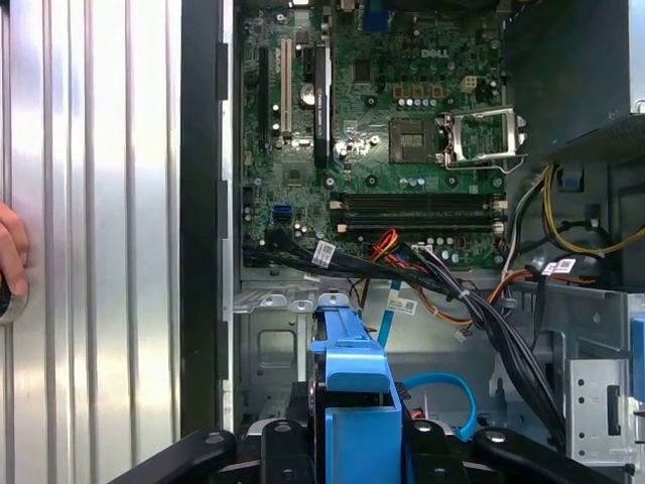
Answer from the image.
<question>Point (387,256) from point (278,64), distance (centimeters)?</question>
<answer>20.7</answer>
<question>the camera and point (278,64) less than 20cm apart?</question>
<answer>no</answer>
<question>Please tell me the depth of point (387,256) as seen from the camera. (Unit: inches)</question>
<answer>12.6</answer>
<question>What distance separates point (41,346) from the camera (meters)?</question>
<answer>0.383</answer>
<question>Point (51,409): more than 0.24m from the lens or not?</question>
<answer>yes</answer>
